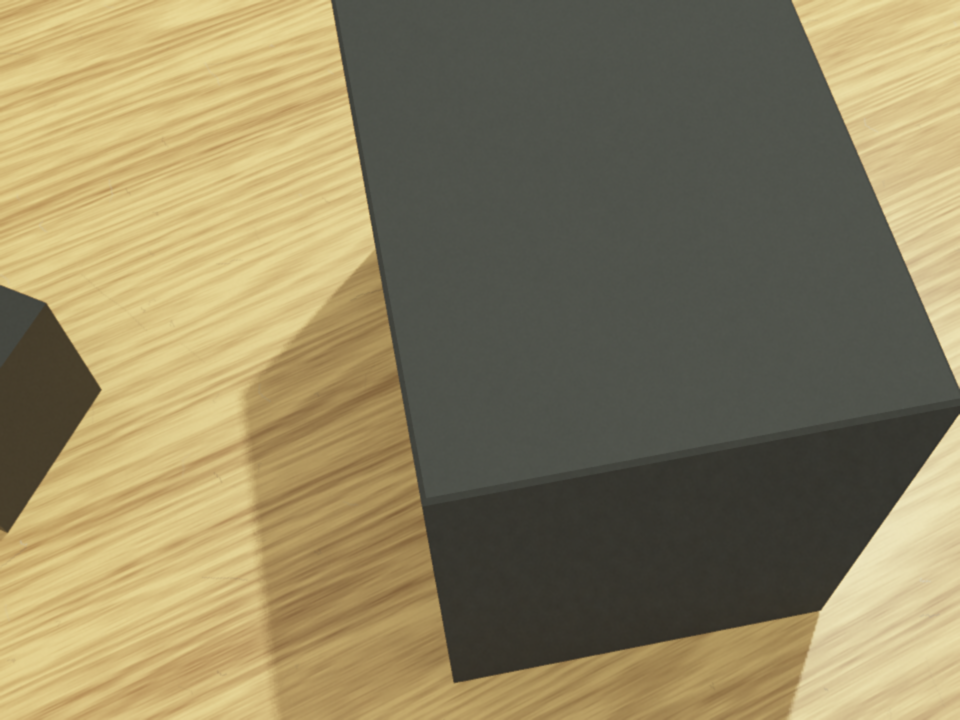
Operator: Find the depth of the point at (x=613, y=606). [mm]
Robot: 229 mm.
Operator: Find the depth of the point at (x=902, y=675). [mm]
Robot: 255 mm.
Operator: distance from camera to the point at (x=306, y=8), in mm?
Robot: 351 mm.
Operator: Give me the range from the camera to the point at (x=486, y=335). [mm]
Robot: 183 mm.
